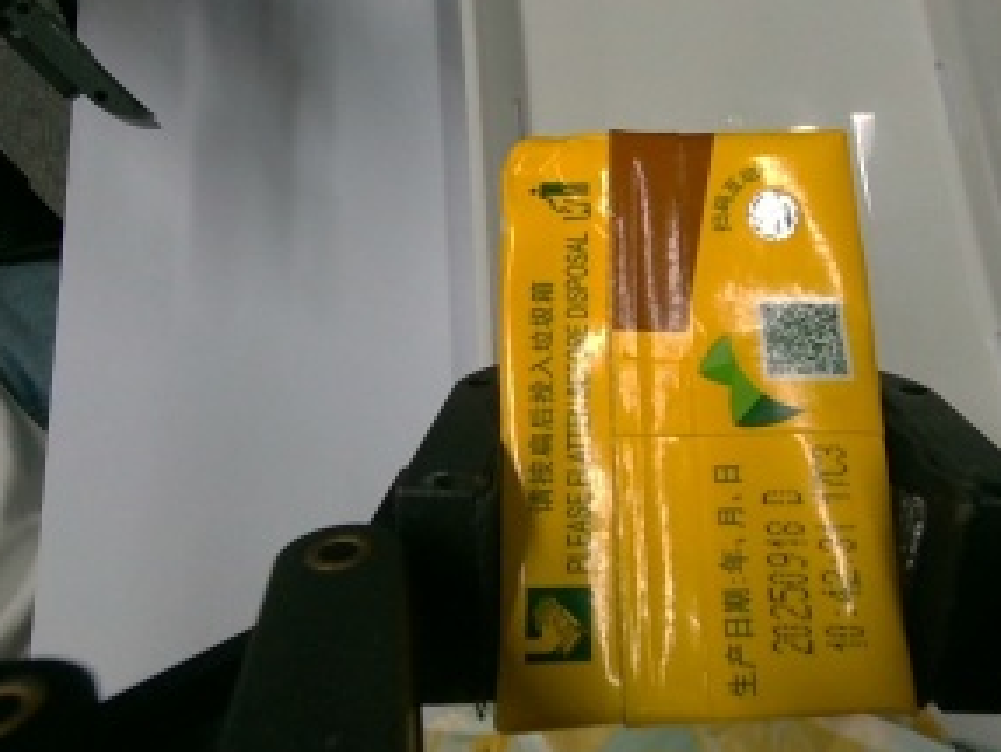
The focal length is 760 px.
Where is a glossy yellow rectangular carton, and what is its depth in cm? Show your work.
Position in the image: (694, 417)
Edge pixels: (678, 134), (707, 718)
Apparent size = √((707 − 678)² + (718 − 134)²) = 585 px
Real size ≈ 6.1 cm
Depth = focal length × real size / apparent size = 760 × 6.1 / 585 = 7.9 cm
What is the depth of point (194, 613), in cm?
26.4
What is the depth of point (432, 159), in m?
0.307
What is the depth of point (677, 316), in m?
0.081
